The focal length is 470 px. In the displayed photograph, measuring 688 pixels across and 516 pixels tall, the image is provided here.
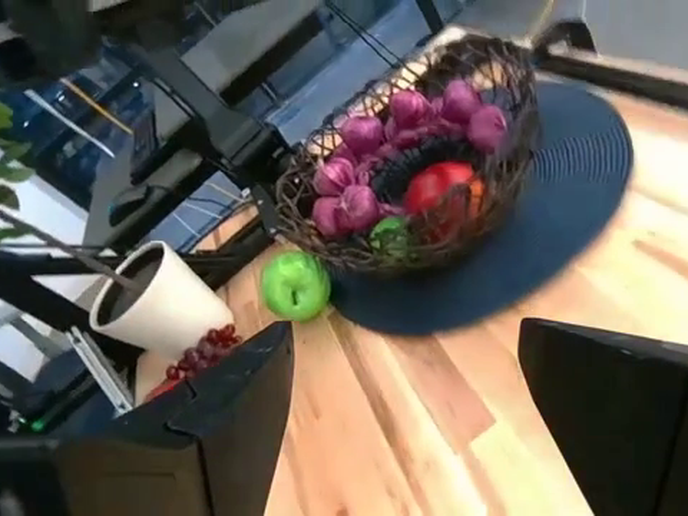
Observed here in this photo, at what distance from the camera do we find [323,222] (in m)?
0.538

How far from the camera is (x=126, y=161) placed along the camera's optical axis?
4.439ft

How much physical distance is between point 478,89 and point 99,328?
1.910 feet

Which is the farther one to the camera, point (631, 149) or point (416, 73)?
point (416, 73)

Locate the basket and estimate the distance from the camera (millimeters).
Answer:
(435, 247), 417 millimeters

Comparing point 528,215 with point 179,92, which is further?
point 179,92

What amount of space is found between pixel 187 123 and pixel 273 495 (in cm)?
87.0

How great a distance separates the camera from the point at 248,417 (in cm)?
7.3

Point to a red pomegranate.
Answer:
(439,188)

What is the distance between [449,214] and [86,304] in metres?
0.574

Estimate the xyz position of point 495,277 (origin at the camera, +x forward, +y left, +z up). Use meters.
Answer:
(0.427, -0.142, -0.018)

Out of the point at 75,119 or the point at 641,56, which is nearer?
the point at 641,56

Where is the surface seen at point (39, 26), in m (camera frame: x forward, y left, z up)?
(0.256, 0.164, 0.125)

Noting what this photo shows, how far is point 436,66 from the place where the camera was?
0.725 meters

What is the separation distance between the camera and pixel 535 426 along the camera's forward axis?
0.330 metres

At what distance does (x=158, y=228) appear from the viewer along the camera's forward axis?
41.74 inches

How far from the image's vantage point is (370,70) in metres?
3.098

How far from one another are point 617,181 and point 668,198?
47mm

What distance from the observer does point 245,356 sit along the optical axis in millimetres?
83

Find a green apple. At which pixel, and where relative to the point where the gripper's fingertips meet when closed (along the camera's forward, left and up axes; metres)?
(389, 237), offset (0.300, -0.025, 0.037)
